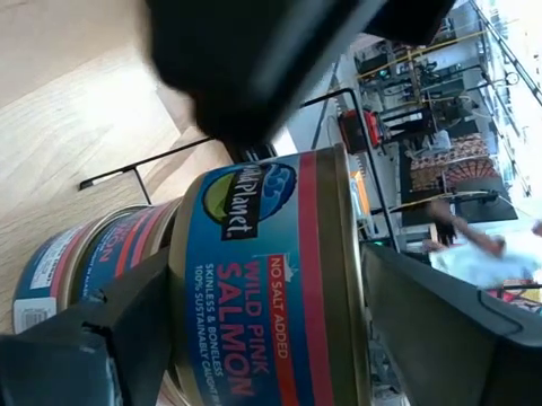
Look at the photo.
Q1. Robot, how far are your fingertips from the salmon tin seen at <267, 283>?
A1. About 0.023 metres

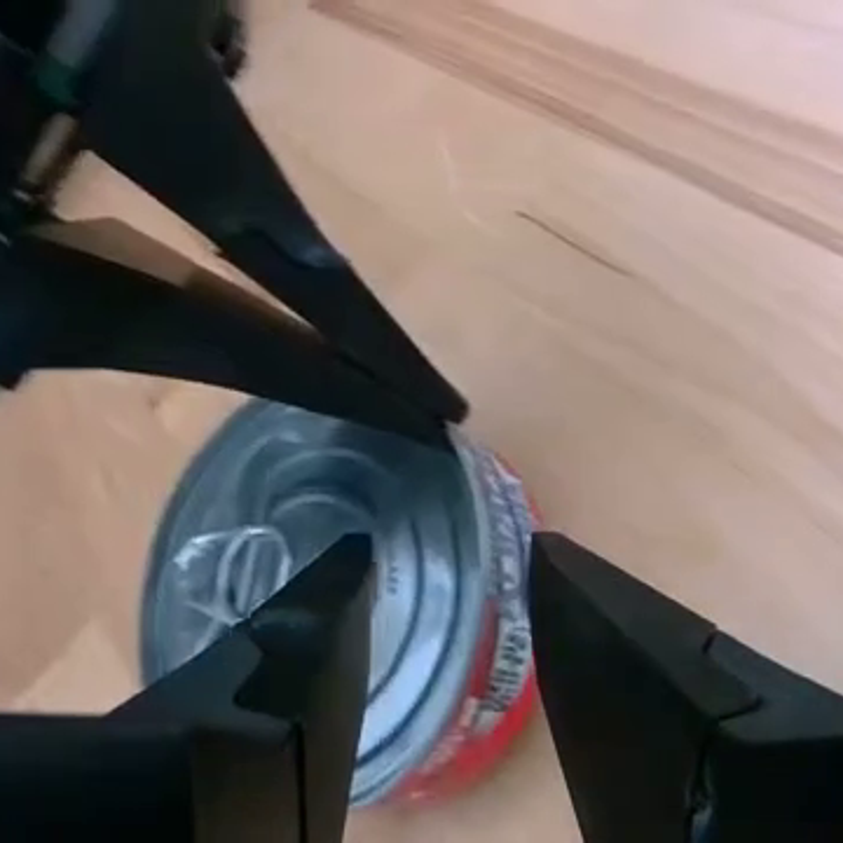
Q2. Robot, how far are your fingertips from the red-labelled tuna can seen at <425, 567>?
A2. About 0.017 metres

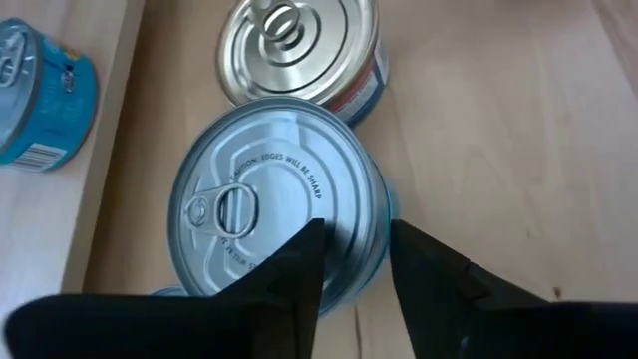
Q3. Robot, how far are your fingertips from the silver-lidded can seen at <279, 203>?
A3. About 0.027 metres

